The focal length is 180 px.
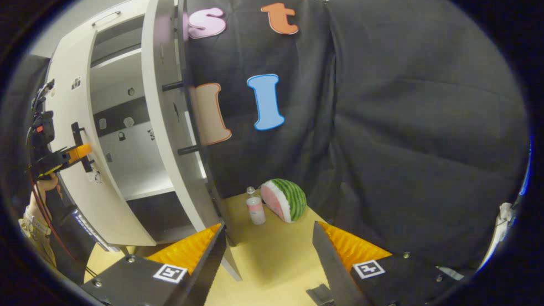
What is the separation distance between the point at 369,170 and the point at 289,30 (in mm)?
919

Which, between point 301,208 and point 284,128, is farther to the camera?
point 284,128

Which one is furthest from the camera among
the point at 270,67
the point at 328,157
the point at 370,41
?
the point at 328,157

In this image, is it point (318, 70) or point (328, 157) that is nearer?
point (318, 70)

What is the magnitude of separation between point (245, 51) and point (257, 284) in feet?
3.685

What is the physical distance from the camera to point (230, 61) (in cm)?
72.9

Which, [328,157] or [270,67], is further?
[328,157]

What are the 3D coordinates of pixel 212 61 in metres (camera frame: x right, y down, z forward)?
(-0.277, -0.496, 0.700)

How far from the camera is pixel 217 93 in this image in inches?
28.67

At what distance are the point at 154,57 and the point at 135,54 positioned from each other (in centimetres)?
35.0

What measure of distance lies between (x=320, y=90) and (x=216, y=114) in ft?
1.787

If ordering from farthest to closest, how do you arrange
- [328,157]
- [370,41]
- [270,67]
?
[328,157] > [270,67] > [370,41]

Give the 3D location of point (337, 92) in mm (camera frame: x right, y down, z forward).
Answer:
(354, -371, 856)

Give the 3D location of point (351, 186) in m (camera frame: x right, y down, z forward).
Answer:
(0.501, 0.240, 1.020)

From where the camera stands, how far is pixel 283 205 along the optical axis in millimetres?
724

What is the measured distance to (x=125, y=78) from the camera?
18.26 inches

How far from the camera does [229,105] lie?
803 mm

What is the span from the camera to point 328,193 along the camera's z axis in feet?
3.810

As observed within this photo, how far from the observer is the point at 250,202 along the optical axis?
730mm

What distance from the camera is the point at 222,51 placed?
0.696m

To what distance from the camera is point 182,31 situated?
1.081ft

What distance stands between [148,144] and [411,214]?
1221mm

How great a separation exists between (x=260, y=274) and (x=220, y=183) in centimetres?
57.7
